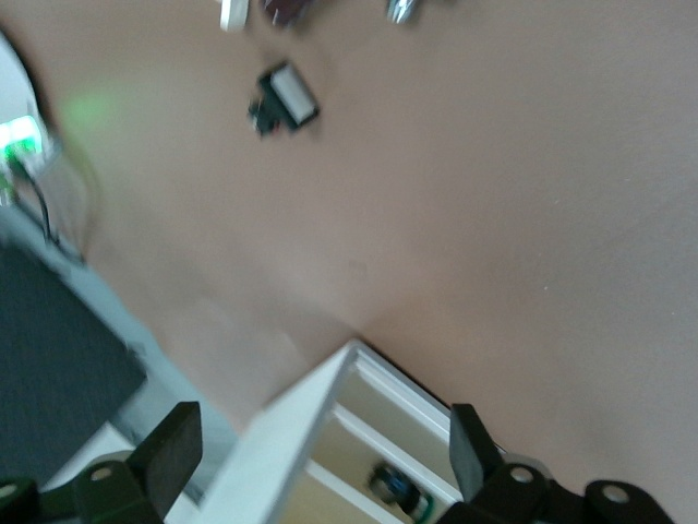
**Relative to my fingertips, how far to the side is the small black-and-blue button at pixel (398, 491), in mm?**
Roughly 63 mm right.

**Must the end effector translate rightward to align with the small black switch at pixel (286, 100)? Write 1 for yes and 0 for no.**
0

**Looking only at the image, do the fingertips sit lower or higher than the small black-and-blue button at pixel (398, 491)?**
In the image, the fingertips appear higher than the small black-and-blue button at pixel (398, 491).

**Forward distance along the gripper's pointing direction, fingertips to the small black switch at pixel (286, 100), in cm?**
That'd be 18.8 cm.

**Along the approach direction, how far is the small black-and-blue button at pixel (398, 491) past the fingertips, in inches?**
The small black-and-blue button at pixel (398, 491): 12.0 in.

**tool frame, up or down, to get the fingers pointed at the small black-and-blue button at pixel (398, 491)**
Shift down.

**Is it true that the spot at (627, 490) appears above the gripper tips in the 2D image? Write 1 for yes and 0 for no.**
0.

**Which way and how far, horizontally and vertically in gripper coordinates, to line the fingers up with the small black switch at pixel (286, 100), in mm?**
It's 43 mm left and 178 mm up.

